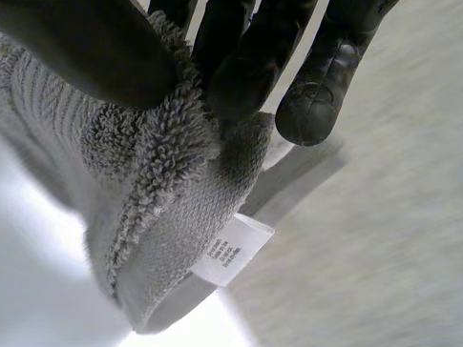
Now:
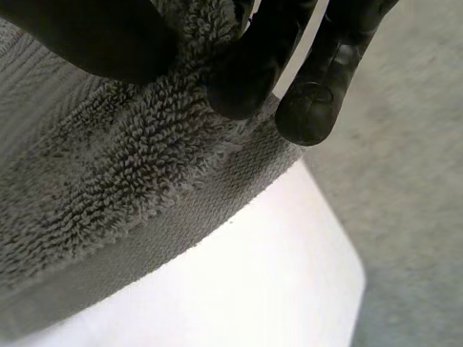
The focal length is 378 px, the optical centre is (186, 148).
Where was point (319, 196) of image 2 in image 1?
[233, 316]
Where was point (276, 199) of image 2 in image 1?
[184, 337]
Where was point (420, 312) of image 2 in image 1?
out of view
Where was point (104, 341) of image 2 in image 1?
out of view
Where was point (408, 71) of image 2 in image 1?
[312, 178]
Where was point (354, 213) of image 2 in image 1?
[272, 331]
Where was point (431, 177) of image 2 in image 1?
[345, 289]
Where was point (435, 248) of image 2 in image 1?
out of view
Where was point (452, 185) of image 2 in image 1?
[366, 296]
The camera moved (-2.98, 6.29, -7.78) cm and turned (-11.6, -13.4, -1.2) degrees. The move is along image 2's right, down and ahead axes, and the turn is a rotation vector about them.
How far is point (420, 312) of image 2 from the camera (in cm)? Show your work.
In image 1: out of view, so can't triangulate
Estimated depth ≈ 68.2 cm
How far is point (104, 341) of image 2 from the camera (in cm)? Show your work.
In image 1: out of view, so can't triangulate
Estimated depth ≈ 27.9 cm
